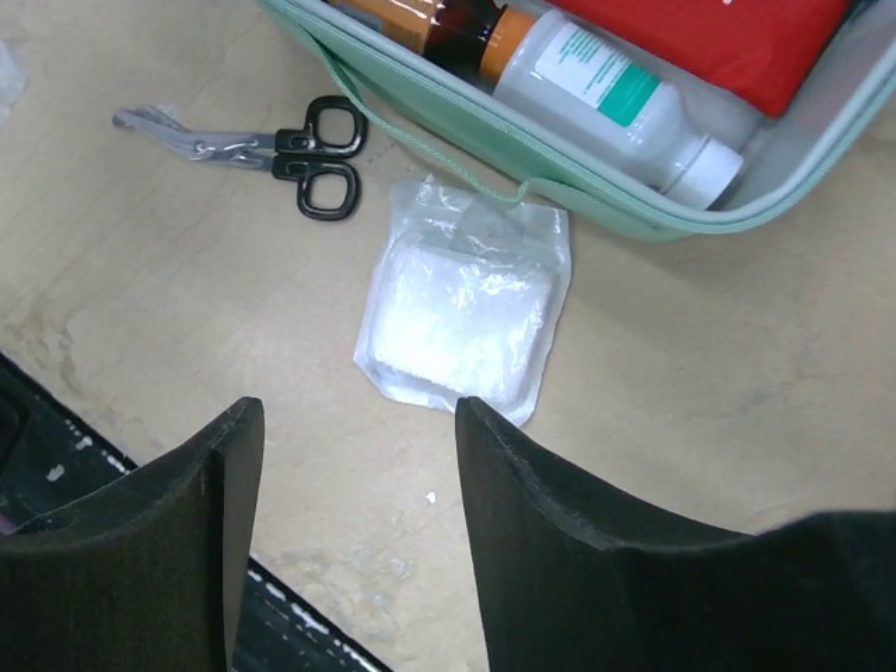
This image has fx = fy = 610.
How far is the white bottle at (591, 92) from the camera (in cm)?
24.4
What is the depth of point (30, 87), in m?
0.35
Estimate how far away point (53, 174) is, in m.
0.35
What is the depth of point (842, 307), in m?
0.27
